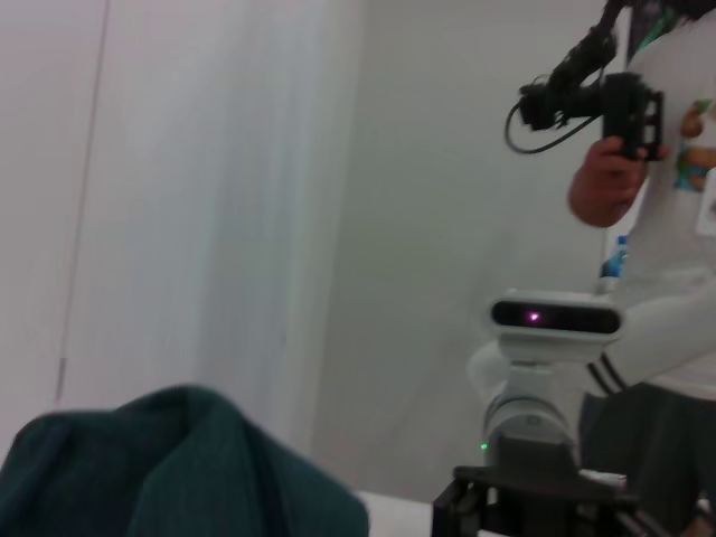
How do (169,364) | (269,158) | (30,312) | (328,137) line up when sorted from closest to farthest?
1. (30,312)
2. (169,364)
3. (269,158)
4. (328,137)

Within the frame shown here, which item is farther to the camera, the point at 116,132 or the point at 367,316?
the point at 367,316

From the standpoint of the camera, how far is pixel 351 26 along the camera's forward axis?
1.543 metres

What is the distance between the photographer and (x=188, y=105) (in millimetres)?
871

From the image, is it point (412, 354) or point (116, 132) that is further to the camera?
point (412, 354)

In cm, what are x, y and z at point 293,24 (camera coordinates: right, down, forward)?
(-9.9, -42.8, 118.4)

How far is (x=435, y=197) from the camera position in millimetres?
1679

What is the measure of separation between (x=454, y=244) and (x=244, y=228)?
71.5cm

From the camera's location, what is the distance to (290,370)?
4.774ft

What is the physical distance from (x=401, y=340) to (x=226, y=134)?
2.779ft

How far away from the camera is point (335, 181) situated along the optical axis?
5.228 ft

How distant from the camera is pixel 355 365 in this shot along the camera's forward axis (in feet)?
5.561

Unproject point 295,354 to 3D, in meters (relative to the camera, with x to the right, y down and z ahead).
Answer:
(-0.120, 0.180, 1.484)

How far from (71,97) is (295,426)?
1053mm

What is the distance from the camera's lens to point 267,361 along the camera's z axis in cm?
131.1

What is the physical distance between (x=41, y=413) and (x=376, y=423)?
3.592ft

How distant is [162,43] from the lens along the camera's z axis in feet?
2.599

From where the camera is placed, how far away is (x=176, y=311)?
3.026ft

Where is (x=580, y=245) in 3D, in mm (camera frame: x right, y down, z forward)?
(555, -63, 1659)

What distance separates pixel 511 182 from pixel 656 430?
0.682 metres

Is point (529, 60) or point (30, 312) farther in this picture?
point (529, 60)

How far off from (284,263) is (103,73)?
66.8cm

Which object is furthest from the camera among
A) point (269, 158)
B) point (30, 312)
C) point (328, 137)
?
point (328, 137)
